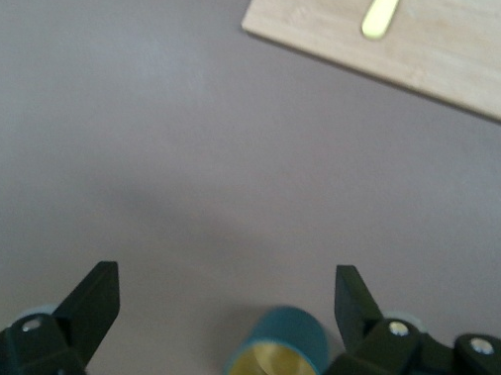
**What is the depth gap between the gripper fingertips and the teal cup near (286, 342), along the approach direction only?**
roughly 14.3 cm

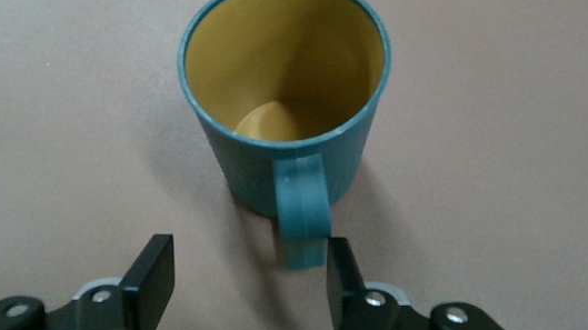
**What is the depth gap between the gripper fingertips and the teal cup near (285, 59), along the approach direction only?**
roughly 7.0 cm

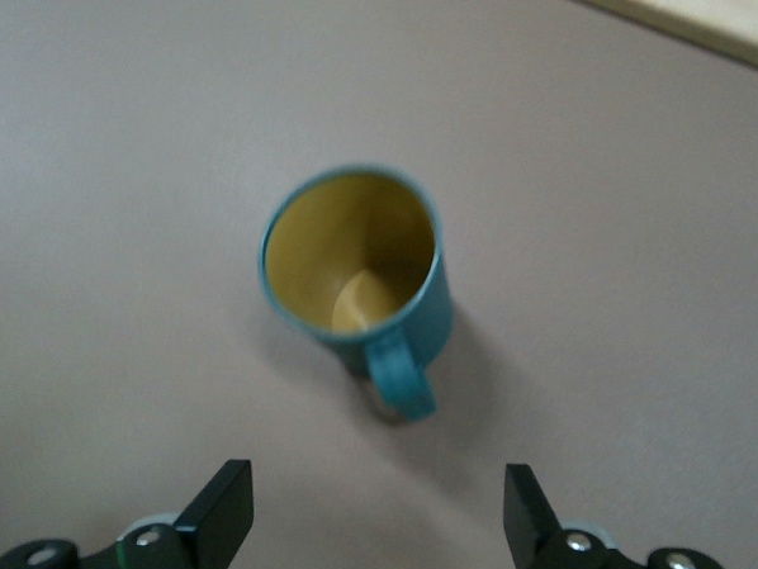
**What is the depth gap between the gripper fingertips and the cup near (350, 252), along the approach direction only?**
roughly 12.9 cm

